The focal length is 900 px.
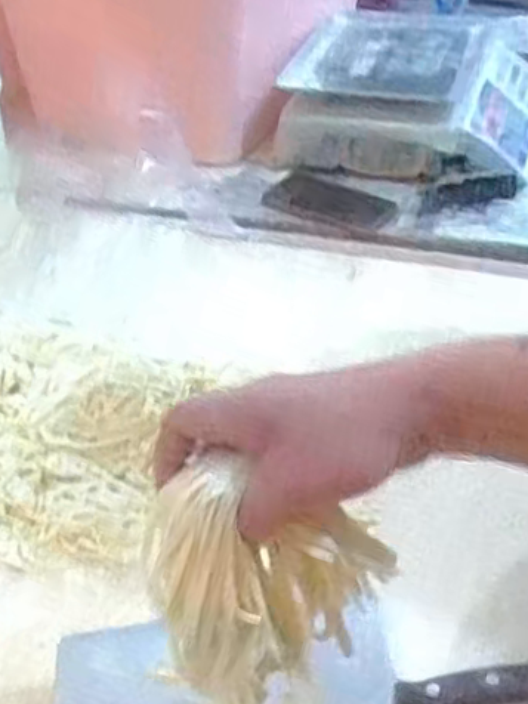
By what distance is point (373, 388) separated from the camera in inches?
14.42

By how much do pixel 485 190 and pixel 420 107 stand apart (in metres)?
0.152

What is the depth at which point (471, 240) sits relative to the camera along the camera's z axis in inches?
45.88

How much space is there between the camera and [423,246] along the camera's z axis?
1158 millimetres

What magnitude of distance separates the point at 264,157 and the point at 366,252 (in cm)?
28.4

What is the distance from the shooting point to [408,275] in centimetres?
105.4

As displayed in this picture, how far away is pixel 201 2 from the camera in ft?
4.087

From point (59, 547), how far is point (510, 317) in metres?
0.600

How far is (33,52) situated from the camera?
1.342m

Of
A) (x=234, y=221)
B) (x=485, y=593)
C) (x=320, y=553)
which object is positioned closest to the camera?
(x=320, y=553)

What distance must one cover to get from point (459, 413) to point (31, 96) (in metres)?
1.188

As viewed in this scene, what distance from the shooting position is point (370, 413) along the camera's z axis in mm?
365

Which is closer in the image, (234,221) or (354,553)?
(354,553)

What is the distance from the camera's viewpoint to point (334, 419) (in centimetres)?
36.8

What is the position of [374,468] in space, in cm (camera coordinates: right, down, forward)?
(4.6, 4.8, 36.6)

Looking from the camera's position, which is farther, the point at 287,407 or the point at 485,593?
the point at 485,593

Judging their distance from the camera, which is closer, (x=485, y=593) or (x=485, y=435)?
(x=485, y=435)

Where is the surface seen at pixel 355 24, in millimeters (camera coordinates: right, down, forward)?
(150, -523, 1532)

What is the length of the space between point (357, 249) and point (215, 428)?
76.7cm

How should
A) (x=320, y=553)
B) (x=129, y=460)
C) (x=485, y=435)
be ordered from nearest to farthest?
(x=485, y=435)
(x=320, y=553)
(x=129, y=460)

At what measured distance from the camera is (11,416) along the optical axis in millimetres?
832

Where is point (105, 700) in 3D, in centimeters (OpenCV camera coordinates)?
(-10.7, 23.5, 59.2)

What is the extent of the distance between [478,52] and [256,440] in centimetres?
125.5
